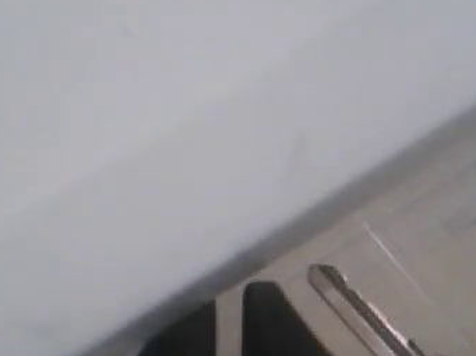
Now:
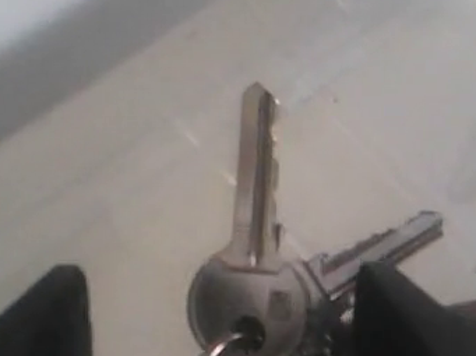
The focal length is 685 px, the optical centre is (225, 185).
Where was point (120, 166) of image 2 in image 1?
hidden
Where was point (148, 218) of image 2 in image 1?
hidden
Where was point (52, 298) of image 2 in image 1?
on the gripper
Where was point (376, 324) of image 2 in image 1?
on the gripper
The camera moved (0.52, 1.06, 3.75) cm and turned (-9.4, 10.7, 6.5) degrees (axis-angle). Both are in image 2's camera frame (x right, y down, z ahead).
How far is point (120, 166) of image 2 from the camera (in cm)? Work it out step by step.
Same point in image 1: hidden, so can't triangulate
Depth ~ 28.7 cm
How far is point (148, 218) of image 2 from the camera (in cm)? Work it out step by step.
Same point in image 1: hidden, so can't triangulate
Depth ~ 28.6 cm
